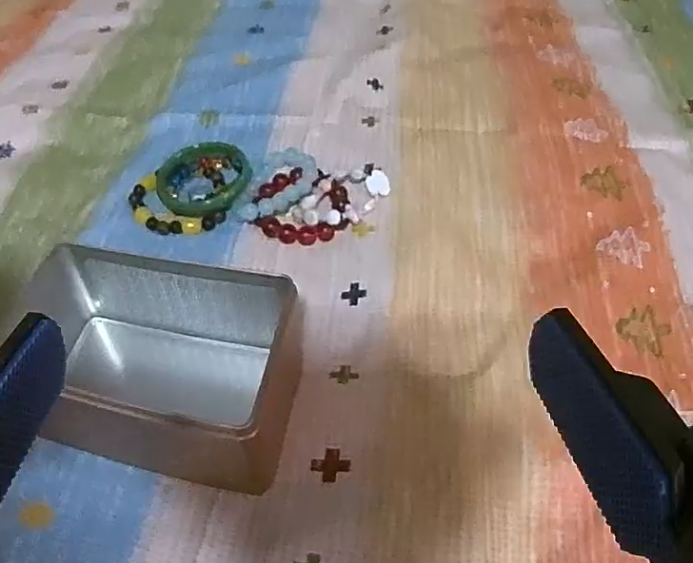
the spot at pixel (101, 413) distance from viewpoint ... 248 mm
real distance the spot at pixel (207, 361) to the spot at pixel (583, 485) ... 218 mm
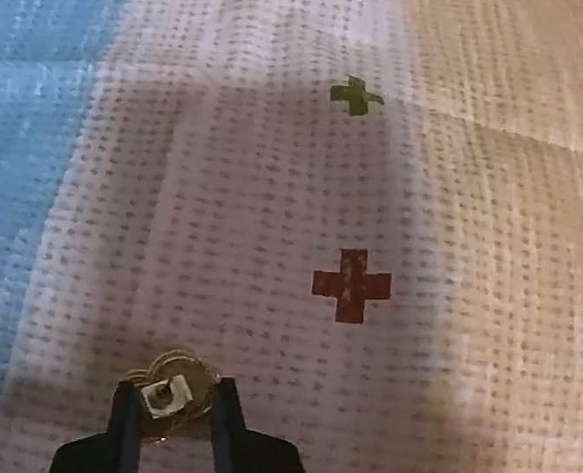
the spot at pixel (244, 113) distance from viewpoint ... 157 mm
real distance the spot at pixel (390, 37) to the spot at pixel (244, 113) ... 62 mm
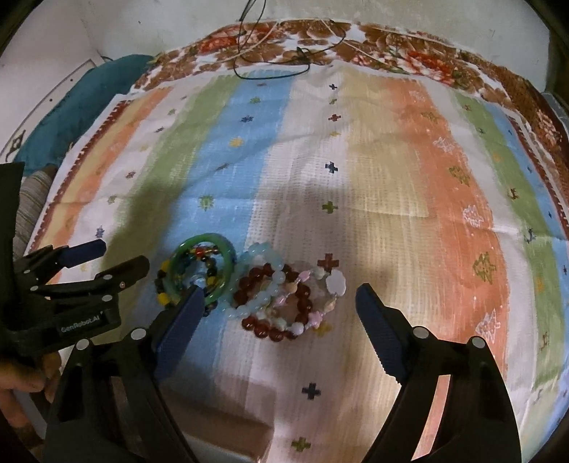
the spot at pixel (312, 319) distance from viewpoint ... 175 mm
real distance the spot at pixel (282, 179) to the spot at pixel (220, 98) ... 276 mm
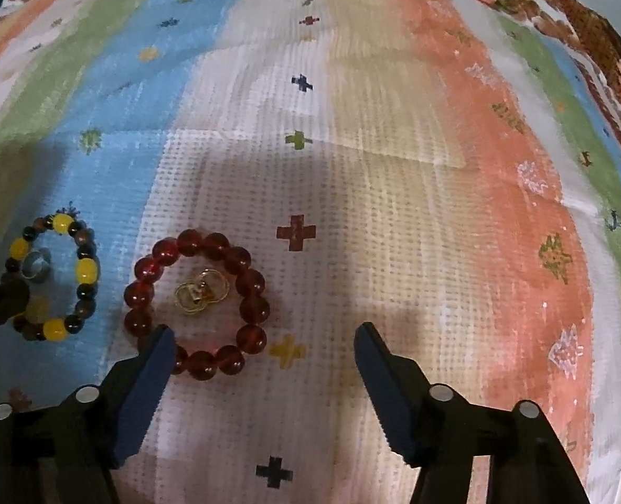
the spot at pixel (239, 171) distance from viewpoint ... 174 mm
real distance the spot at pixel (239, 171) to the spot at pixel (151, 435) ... 145 mm
